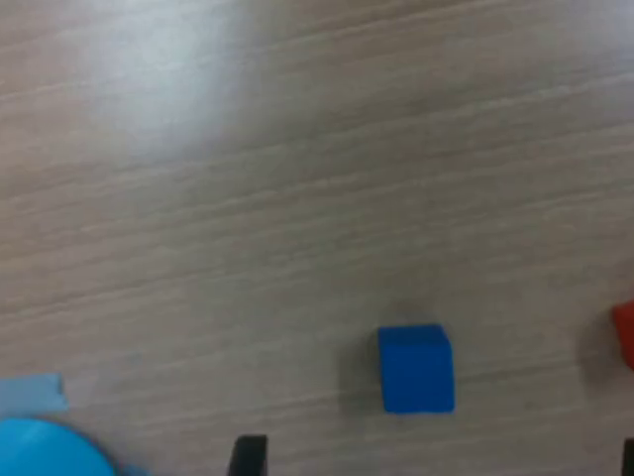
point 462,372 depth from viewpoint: 25 cm.
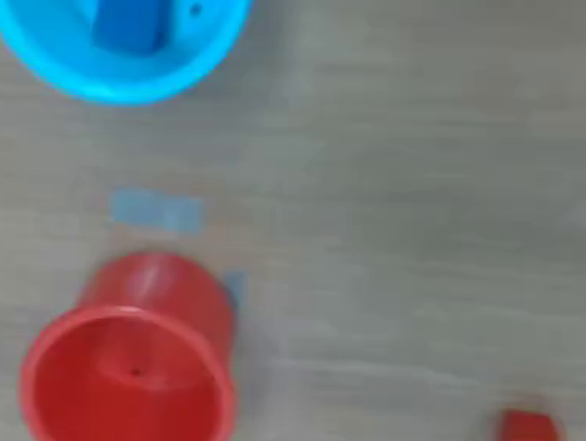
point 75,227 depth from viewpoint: 46 cm.
